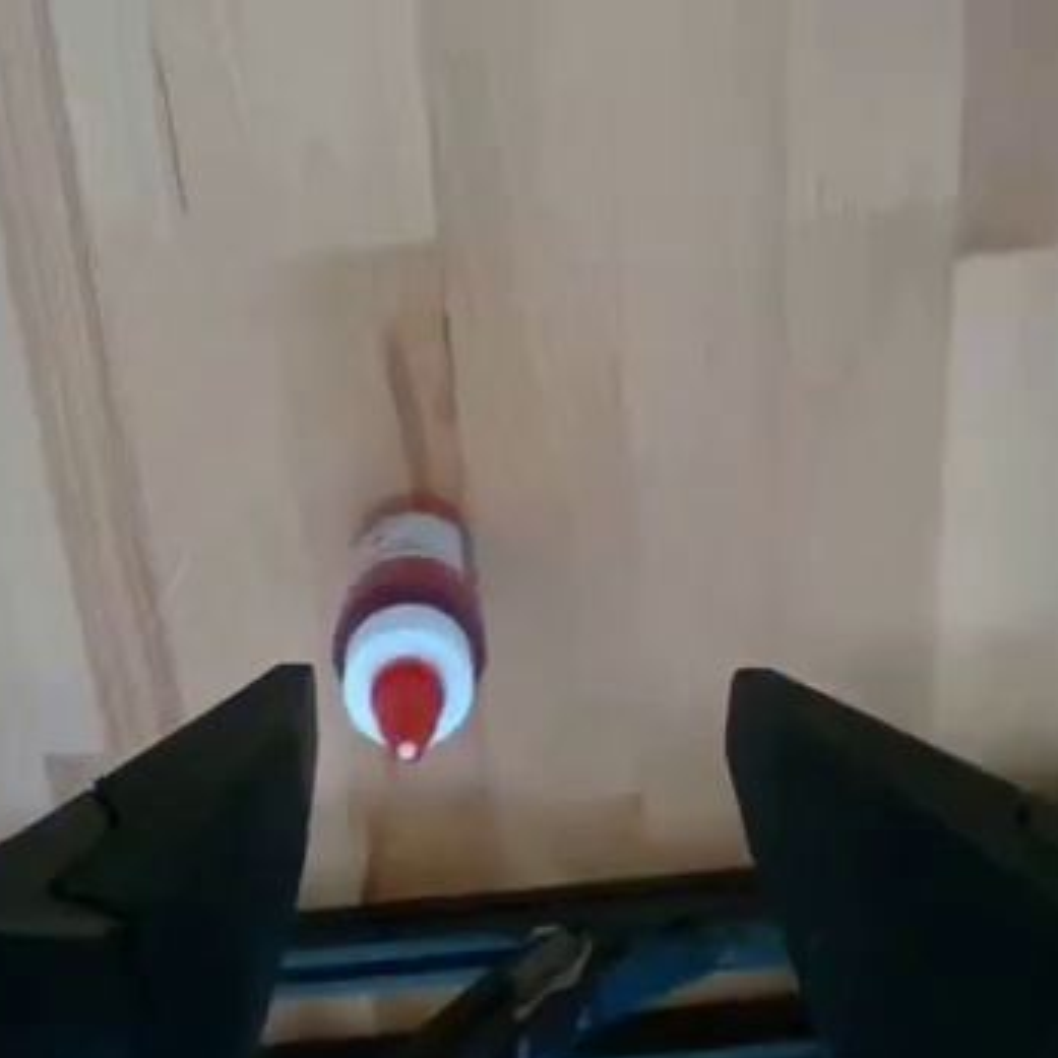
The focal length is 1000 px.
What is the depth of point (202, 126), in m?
0.26
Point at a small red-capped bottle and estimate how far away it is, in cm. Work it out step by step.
Location: (407, 623)
Edges: (336, 629), (480, 629)
Size in pixels = 480 - 336 = 144 px
Actual size: about 3.1 cm
Depth = focal length * actual size / size in pixels = 1000 * 3.1 / 144 = 21.5 cm
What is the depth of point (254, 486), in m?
0.29
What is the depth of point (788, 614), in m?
0.30
